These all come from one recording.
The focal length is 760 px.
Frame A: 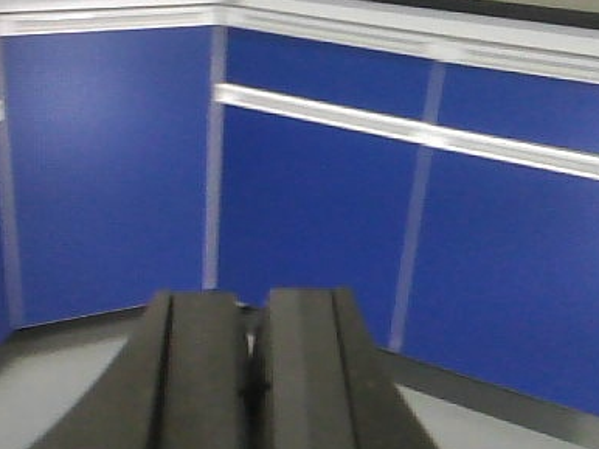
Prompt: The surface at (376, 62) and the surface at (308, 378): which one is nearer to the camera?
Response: The surface at (308, 378).

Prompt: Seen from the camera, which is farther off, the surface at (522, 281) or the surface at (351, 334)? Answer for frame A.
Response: The surface at (522, 281).

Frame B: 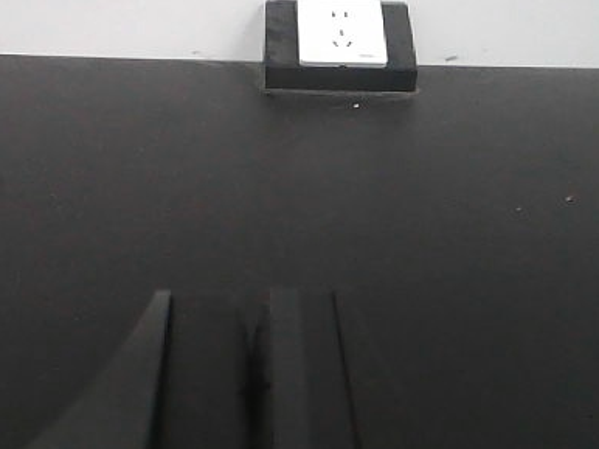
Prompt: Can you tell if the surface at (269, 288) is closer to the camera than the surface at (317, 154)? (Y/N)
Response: Y.

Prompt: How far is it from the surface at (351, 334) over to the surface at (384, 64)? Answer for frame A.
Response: 117 centimetres.

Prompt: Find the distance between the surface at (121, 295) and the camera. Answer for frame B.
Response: 42 centimetres.

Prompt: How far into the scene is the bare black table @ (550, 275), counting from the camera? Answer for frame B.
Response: 47 centimetres.

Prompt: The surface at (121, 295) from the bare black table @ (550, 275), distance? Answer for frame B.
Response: 25 centimetres.

